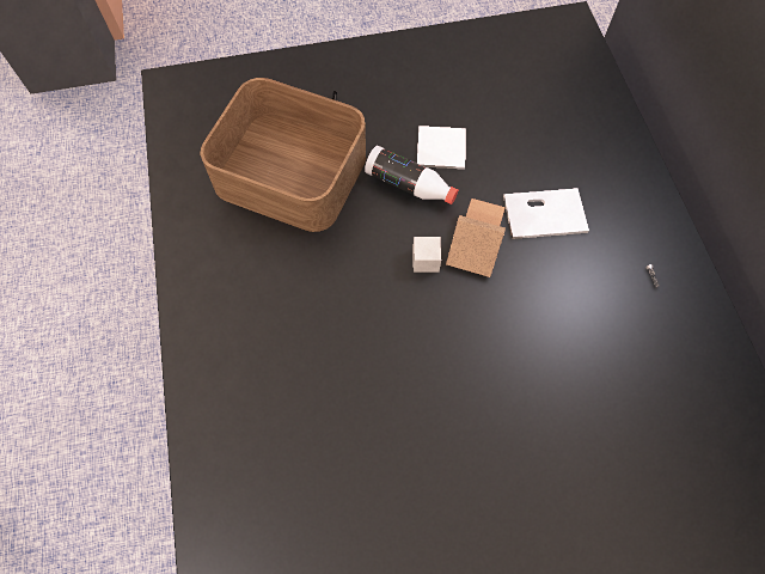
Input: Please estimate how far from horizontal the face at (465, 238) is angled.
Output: approx. 56 deg
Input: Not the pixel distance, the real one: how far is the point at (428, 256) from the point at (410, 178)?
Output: approx. 164mm
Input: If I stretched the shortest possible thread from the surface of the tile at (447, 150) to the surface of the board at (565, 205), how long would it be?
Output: approx. 95mm
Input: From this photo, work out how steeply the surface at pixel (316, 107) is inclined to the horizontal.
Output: approx. 90 deg
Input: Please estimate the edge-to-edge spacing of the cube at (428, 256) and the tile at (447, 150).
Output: approx. 183mm
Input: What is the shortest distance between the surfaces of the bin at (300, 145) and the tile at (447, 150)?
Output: approx. 101mm
